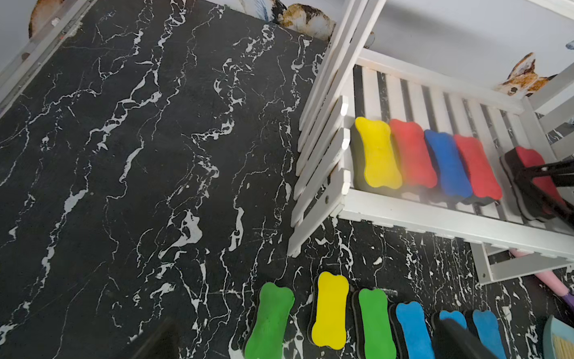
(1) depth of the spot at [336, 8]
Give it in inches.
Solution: Around 20.7 inches.
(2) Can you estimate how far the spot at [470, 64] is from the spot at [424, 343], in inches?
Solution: Around 21.7 inches.
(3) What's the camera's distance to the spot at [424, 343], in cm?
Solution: Around 30.4 centimetres.
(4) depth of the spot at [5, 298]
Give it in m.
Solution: Around 0.265 metres.
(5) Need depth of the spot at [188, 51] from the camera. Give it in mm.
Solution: Around 456 millimetres.
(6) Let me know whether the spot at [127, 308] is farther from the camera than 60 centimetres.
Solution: No.
